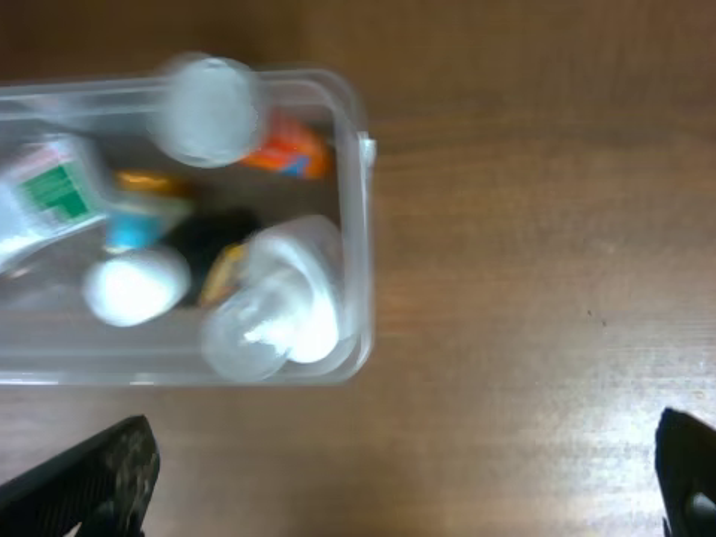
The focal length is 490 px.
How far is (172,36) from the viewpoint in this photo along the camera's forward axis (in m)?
0.296

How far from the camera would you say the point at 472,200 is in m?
0.285

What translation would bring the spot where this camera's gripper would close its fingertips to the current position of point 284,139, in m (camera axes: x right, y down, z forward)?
(-0.036, -0.087, 0.105)

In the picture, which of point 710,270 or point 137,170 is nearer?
point 710,270

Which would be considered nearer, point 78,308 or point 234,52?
point 234,52

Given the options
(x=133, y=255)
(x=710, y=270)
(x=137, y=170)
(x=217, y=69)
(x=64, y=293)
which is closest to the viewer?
(x=217, y=69)

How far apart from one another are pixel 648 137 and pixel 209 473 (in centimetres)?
35.7

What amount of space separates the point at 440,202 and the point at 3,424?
351mm

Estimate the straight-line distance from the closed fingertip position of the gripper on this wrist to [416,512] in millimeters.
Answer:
271

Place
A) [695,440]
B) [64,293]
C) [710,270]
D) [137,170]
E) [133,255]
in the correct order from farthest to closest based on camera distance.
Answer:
[64,293] > [137,170] > [710,270] > [133,255] > [695,440]

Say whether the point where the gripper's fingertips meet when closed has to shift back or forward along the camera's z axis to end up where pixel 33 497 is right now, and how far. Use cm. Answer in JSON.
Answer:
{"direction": "back", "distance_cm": 2.7}

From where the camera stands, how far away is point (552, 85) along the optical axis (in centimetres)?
26.7

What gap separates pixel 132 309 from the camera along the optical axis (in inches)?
7.98

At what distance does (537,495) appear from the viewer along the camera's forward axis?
31.3 centimetres

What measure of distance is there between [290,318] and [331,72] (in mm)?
167

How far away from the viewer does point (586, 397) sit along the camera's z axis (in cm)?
29.6

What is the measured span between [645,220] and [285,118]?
0.212 m

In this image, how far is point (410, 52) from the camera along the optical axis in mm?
276

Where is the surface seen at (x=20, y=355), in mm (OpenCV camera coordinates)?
(-236, 61, 352)

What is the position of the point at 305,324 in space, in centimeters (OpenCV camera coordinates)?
(-2.1, 2.3, 19.8)

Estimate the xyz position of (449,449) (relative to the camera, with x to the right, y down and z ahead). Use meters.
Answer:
(0.061, 0.120, 0.316)

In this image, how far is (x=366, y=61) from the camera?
11.04 inches

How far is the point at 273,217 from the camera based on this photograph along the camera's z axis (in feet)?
1.003

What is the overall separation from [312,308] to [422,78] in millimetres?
157

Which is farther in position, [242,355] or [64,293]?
[64,293]

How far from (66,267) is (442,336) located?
253 millimetres

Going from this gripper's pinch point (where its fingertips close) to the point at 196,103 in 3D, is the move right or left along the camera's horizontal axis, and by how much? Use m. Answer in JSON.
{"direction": "left", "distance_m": 0.057}
